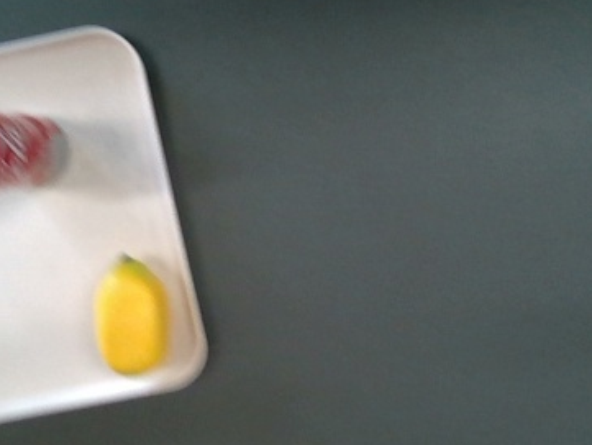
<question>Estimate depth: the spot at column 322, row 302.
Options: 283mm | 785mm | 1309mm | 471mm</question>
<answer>471mm</answer>
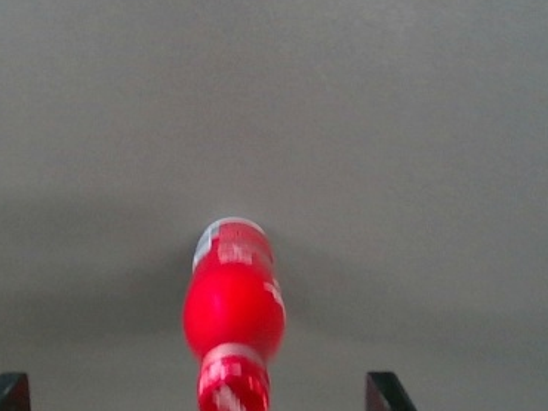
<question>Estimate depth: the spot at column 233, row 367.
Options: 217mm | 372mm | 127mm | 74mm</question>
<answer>217mm</answer>
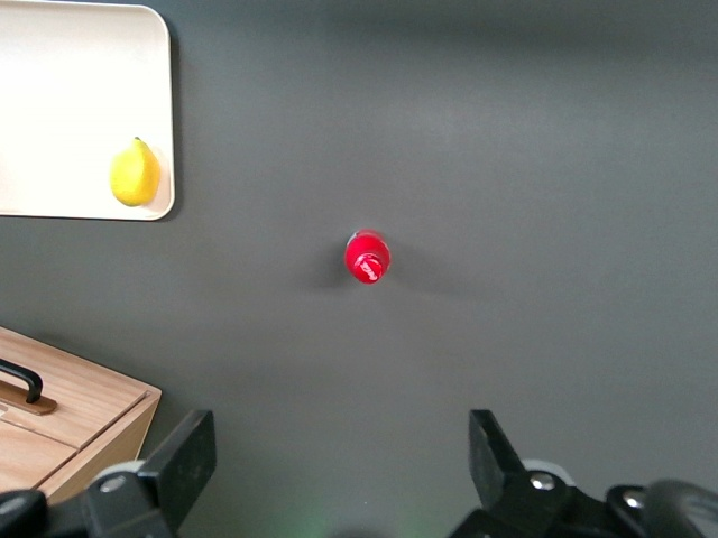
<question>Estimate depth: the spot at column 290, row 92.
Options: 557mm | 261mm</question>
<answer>557mm</answer>
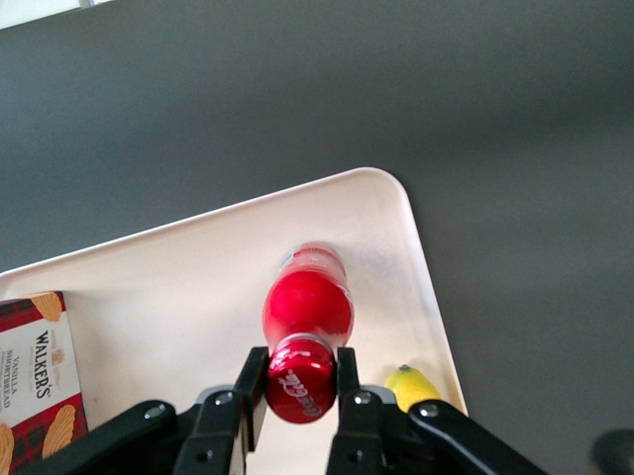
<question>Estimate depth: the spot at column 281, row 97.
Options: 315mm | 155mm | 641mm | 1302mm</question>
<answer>315mm</answer>
